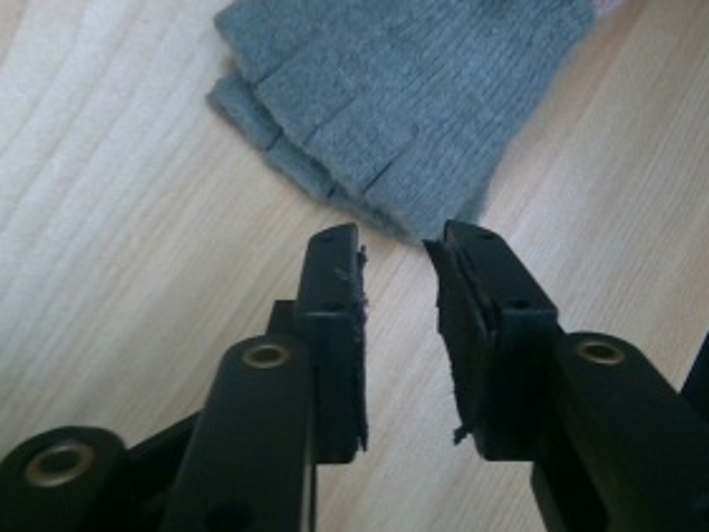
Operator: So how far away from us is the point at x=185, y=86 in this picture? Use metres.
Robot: Around 0.175 metres
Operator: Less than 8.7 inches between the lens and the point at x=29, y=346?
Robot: Yes
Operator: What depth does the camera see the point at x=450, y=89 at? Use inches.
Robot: Around 7.2 inches
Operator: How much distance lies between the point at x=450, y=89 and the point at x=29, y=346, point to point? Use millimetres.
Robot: Around 151 millimetres
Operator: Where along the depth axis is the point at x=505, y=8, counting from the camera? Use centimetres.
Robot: Around 18.6 centimetres
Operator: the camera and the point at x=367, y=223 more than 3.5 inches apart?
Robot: Yes
